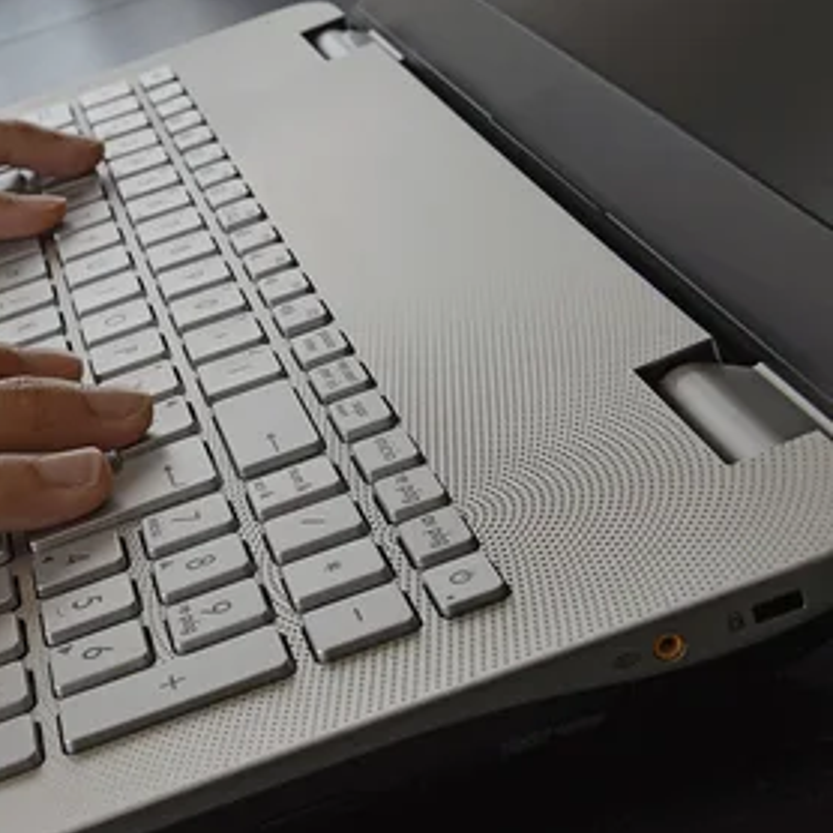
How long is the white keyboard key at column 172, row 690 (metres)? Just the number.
0.04
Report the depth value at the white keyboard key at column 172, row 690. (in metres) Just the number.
0.44
